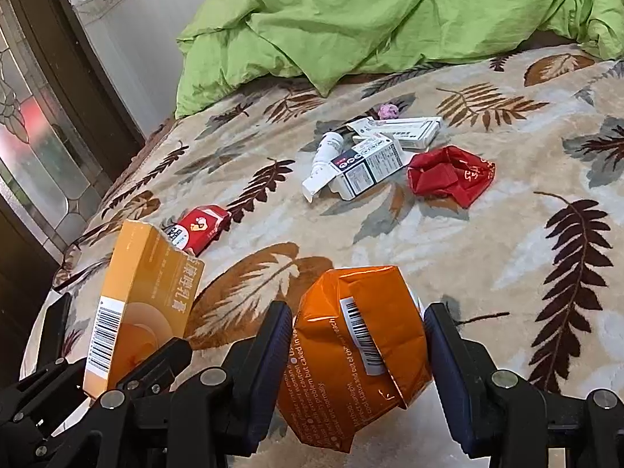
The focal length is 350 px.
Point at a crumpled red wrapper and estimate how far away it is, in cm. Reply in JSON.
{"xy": [451, 177], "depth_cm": 32.7}
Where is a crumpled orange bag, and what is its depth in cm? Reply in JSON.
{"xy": [357, 349], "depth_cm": 11.1}
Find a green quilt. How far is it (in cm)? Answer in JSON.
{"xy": [391, 11], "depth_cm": 56.9}
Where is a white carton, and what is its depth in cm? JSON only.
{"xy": [371, 168], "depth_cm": 38.1}
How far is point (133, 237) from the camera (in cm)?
16.4
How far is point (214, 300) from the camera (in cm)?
31.7
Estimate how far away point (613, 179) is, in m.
0.275
